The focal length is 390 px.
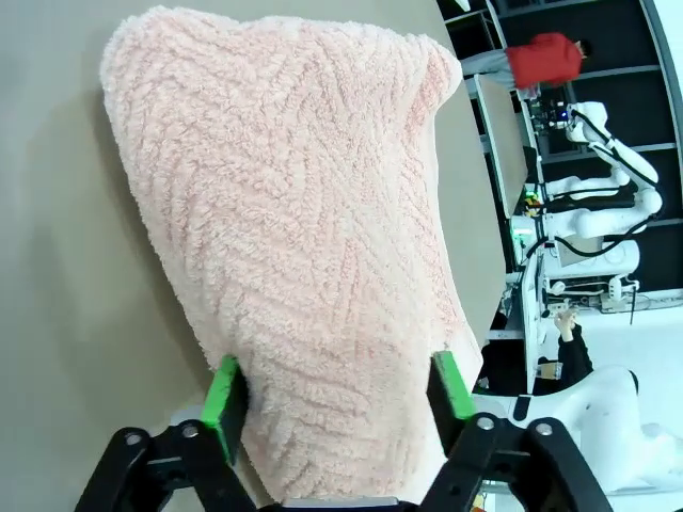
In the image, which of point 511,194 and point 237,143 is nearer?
point 237,143

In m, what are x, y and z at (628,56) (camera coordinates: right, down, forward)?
(2.925, -2.097, 2.743)

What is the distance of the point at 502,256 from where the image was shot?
2.282ft

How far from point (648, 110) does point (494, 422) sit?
14.549 ft

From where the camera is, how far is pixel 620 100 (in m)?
2.987

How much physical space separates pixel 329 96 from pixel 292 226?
5.5 centimetres

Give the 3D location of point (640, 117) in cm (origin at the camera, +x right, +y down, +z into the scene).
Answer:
(308.1, -148.0, 292.0)

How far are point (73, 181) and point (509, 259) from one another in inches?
62.79

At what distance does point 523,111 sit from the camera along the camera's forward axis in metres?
3.269

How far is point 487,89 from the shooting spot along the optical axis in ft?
4.725

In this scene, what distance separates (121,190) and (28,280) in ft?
0.168

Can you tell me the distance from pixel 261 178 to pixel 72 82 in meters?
0.089

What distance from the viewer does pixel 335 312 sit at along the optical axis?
0.480 feet

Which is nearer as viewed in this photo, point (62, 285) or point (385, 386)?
point (62, 285)

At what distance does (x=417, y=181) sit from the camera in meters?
0.190

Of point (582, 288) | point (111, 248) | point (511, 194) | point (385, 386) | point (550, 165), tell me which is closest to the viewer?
point (111, 248)

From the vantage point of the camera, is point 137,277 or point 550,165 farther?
point 550,165

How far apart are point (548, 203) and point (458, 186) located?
1790mm

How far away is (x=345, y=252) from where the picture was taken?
150 millimetres

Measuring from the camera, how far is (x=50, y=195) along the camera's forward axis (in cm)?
10.8

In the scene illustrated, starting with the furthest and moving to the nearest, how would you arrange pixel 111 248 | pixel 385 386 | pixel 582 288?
pixel 582 288, pixel 385 386, pixel 111 248

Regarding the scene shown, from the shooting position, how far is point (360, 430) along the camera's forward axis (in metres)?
0.147

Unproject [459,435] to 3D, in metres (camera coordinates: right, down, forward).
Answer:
(0.036, 0.053, 0.106)
